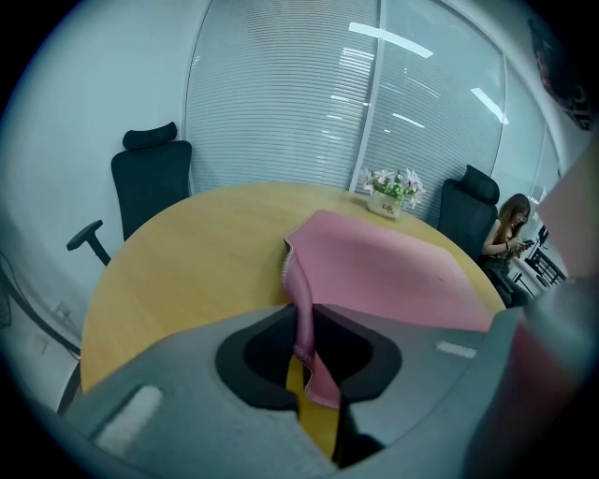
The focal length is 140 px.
For the log: distance between the point at (x=346, y=148) and the point at (x=190, y=223)? Answer in cm. Roughly is fine. 77 cm
From the viewpoint of this shot, is the point at (x=268, y=224) under 66 cm away? yes
Which is more close to camera, the point at (x=389, y=128) or the point at (x=190, y=223)? the point at (x=190, y=223)
Would you say the point at (x=250, y=296) is behind the point at (x=356, y=145), depth-wise, from the camera's view? no
What's the z-distance of the point at (x=259, y=123) from the camera? Answer in cm. Roughly is fine. 63 cm
Looking at this photo, what's the depth of the point at (x=346, y=148)? Answer in cm. Roughly is fine. 66 cm
Find the real distance, not the image one, between the point at (x=356, y=145) and the point at (x=259, y=123). Answer in cm. Roughly is fine. 53 cm
Please compute the straight-line distance between the point at (x=389, y=128) and the point at (x=250, y=296). Answer in cm. Roughly is fine. 93 cm
